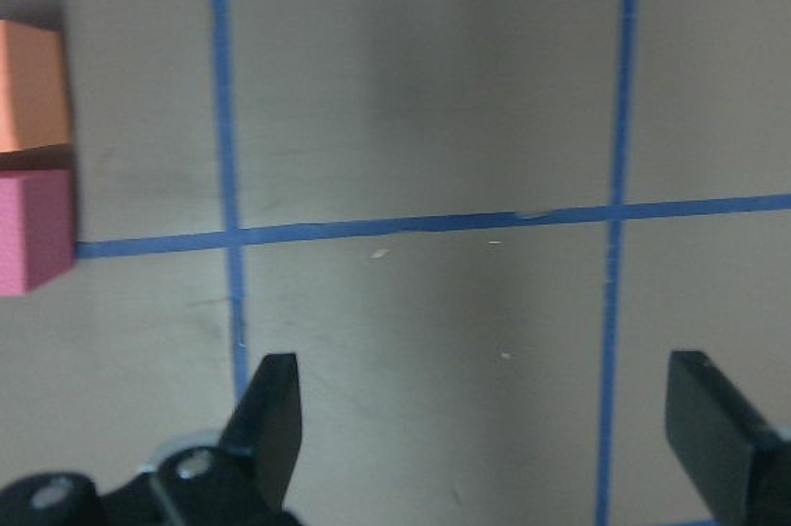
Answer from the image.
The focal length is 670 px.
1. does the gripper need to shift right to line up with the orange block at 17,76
no
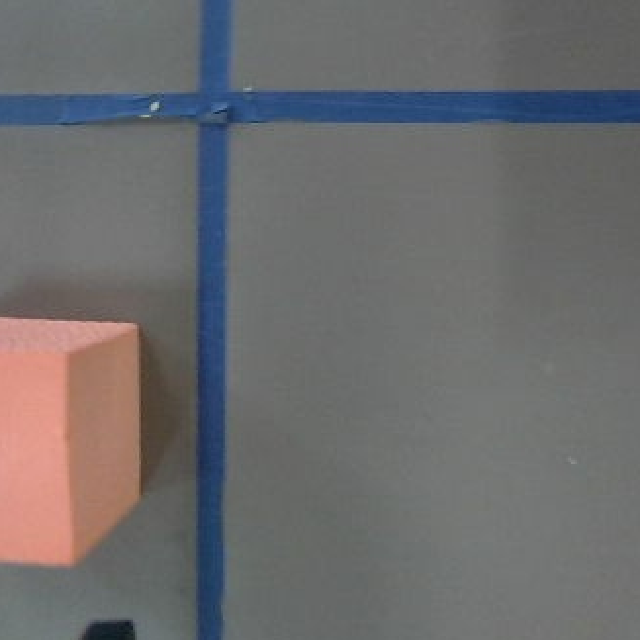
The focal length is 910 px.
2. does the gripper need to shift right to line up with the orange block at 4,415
no
